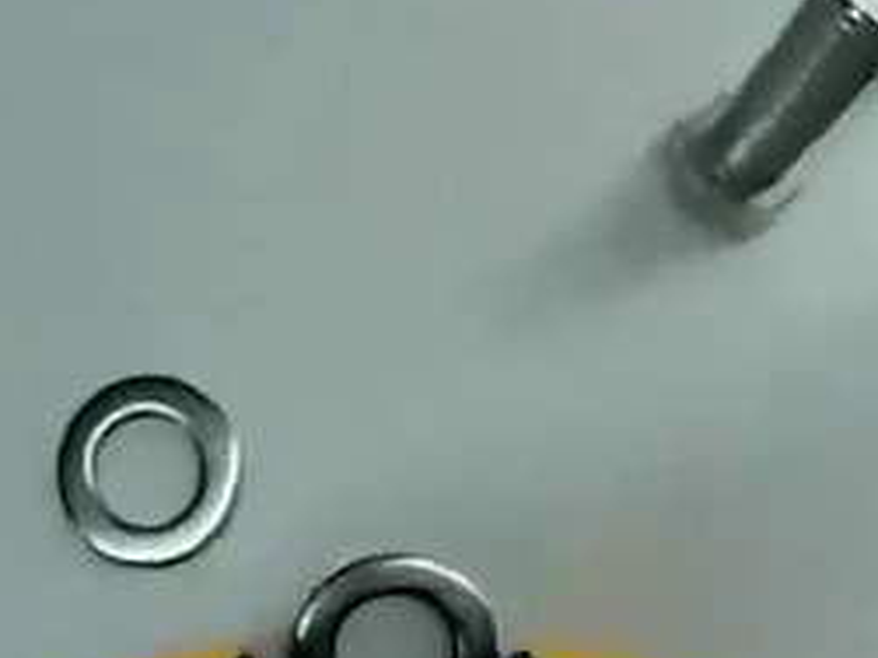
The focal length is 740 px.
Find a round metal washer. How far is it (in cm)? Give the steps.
Pixel: (131, 400)
Edges: (148, 376), (148, 565)
Apparent size = 565 − 376 = 189 px
True size ≈ 3.7 cm
Distance from the camera = focal length × true size ÷ apparent size = 740 × 3.7 ÷ 189 = 14.5 cm
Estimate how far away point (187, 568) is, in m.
0.134
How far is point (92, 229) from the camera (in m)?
0.154
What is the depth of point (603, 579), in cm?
13.4
